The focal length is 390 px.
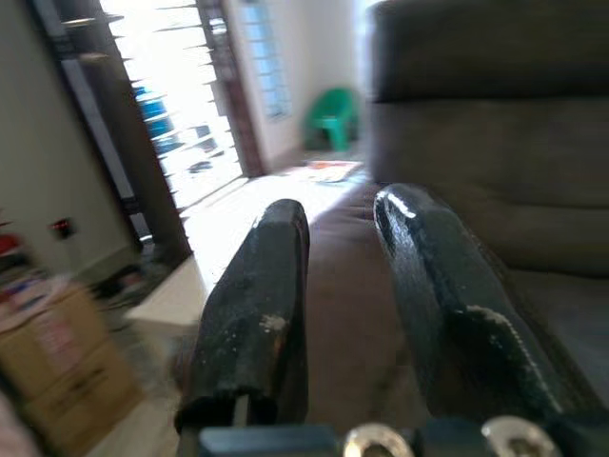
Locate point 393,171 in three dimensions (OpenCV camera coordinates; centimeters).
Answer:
(19.0, -10.1, 79.8)

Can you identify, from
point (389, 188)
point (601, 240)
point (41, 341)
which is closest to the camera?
point (389, 188)

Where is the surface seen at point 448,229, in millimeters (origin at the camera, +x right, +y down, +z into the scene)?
(26, 2, 69)

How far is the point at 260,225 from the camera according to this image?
75 mm

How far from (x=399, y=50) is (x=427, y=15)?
7.8 centimetres

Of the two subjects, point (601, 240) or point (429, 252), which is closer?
point (429, 252)

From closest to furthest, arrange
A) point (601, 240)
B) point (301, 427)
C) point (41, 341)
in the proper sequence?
1. point (301, 427)
2. point (601, 240)
3. point (41, 341)

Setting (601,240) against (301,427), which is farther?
(601,240)

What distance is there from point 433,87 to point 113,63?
79.2cm

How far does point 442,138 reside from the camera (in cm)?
74.7

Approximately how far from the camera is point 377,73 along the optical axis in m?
0.813

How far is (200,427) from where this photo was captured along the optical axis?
0.060 metres

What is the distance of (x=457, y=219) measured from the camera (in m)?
0.072

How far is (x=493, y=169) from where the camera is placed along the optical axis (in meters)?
0.728

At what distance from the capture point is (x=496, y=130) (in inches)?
28.62

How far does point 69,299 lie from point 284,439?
1.104 m

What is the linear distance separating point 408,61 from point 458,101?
0.126 m

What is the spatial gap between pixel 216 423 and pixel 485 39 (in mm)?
830

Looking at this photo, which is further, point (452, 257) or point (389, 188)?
point (389, 188)

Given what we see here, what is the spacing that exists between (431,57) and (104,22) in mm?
783

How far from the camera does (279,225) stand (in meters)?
0.074

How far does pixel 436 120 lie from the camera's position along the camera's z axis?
75.4cm

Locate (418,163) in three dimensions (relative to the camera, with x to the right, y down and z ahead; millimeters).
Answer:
(231, -114, 764)
